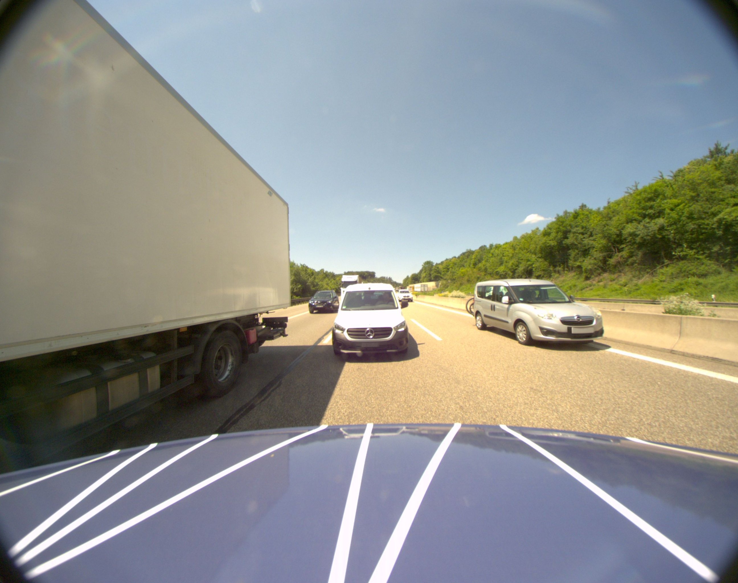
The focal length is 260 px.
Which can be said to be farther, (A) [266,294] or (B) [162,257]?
(A) [266,294]

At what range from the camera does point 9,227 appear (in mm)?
1643

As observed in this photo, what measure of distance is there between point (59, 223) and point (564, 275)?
62388 mm

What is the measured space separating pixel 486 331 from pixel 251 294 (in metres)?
8.48

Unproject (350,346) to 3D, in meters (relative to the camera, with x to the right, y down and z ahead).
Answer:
(-0.43, 1.09, 5.43)

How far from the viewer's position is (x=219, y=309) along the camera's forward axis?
3845mm

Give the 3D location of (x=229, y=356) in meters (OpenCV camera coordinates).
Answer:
(-2.18, 0.96, 4.01)

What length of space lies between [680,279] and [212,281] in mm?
44200

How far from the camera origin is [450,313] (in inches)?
682

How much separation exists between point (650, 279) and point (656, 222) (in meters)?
7.25

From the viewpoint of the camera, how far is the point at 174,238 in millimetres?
3001

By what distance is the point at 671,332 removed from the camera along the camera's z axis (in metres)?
5.77

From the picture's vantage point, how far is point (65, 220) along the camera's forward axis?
6.41 ft

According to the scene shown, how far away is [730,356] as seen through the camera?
4783 millimetres

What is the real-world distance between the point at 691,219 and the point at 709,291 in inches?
439

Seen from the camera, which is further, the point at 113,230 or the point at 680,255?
the point at 680,255

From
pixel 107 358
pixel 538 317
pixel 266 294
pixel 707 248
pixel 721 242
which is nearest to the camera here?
pixel 107 358

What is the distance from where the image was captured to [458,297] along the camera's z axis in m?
23.0

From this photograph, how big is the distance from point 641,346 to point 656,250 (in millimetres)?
41437

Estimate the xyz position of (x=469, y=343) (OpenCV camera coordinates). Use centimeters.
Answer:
(299, 147, 780)

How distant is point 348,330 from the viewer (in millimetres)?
5623

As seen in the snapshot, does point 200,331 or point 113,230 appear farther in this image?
point 200,331

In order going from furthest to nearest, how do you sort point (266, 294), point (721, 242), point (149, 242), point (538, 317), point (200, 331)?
point (721, 242) → point (538, 317) → point (266, 294) → point (200, 331) → point (149, 242)
